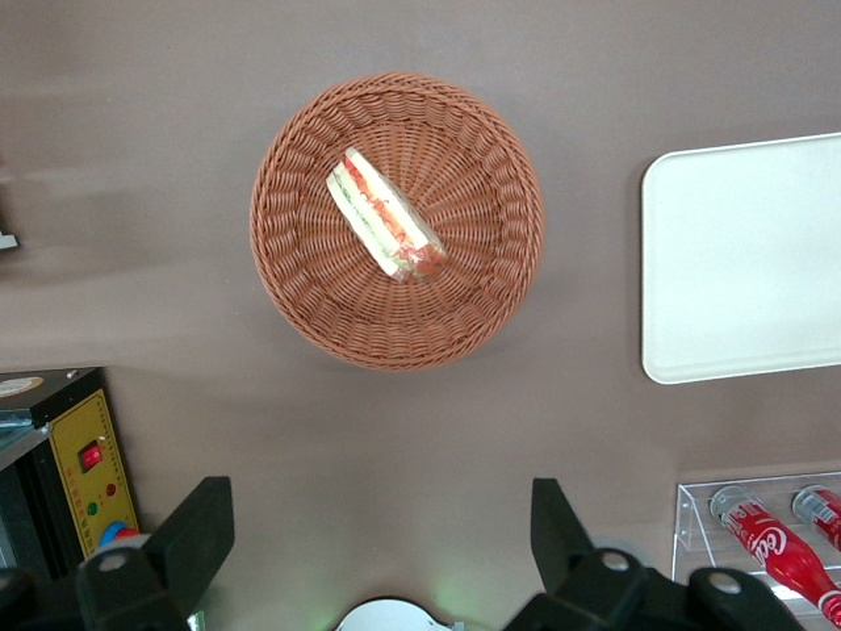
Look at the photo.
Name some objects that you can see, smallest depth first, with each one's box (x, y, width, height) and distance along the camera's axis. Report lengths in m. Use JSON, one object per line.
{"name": "wrapped sandwich", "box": [327, 147, 121, 134], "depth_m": 0.444}
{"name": "black and yellow machine", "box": [0, 368, 138, 212], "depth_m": 0.527}
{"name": "round brown wicker basket", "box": [251, 74, 293, 297], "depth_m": 0.533}
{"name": "red soda bottle", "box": [711, 485, 130, 143], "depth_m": 0.546}
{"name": "white rectangular tray", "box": [643, 133, 198, 251], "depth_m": 0.571}
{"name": "clear plastic bin", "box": [671, 472, 170, 159], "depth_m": 0.677}

